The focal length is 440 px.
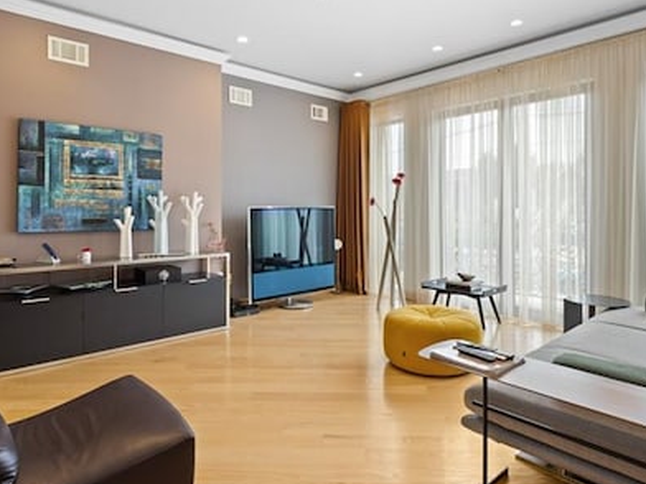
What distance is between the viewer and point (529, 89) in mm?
4214

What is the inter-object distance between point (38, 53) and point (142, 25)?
88 cm

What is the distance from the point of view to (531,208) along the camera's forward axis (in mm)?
4291

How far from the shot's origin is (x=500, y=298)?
4.66m

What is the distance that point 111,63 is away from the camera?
3.93m

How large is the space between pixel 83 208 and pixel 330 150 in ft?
10.7

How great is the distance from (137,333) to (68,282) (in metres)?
0.72

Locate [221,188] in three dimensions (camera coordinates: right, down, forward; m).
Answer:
(-1.12, -0.62, 4.94)

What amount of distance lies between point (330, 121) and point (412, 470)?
15.8ft

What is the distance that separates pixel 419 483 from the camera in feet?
6.60

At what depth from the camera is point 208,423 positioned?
2.57m

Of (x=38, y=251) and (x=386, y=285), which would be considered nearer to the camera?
(x=38, y=251)

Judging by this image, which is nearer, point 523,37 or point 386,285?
point 523,37

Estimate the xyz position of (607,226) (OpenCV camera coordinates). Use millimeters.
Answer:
(2474, -147, 3737)

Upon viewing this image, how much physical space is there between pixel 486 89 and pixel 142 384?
4.25 metres

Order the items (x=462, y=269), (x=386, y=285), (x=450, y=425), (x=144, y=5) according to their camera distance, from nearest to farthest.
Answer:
(x=450, y=425) < (x=144, y=5) < (x=462, y=269) < (x=386, y=285)

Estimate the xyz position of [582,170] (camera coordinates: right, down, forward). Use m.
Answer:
(2.38, -0.67, 3.90)

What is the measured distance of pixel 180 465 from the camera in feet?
5.32

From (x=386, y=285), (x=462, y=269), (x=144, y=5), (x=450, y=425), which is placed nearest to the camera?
(x=450, y=425)

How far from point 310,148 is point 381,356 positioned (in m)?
3.19

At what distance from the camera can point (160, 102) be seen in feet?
14.0

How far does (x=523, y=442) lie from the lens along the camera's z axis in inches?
72.6
